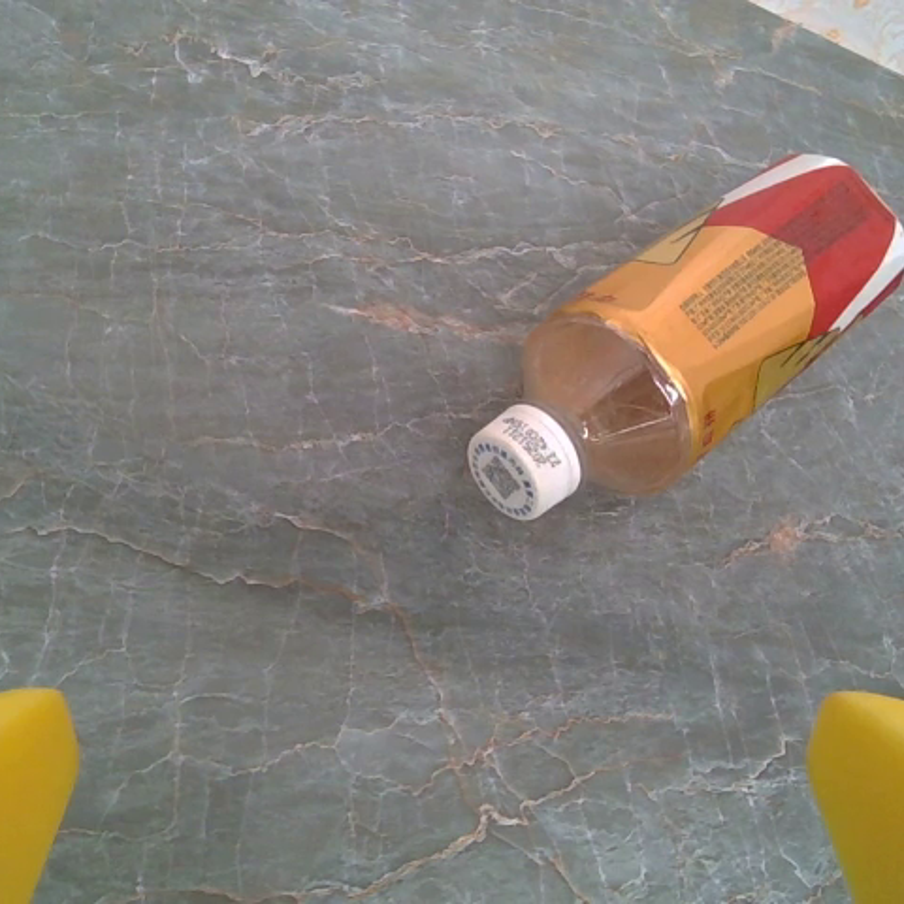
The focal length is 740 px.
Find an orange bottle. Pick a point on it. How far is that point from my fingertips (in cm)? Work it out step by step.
Where the fingertips would meet: at (440, 727), depth: about 9.4 cm
Orange bottle: at (643, 368), depth: about 20.7 cm
Forward = object depth - fingertip depth = 20.7 - 9.4 = 11.3 cm
Right of the fingertips: about 5.8 cm
Down from the fingertips: about -5.9 cm
Distance = sqrt(forward^2 + right^2 + down^2) = sqrt(11.3^2 + 5.8^2 + (-5.9)^2) = 14.0 cm
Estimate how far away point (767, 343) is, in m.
0.222
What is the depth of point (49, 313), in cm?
22.6
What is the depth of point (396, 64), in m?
0.318
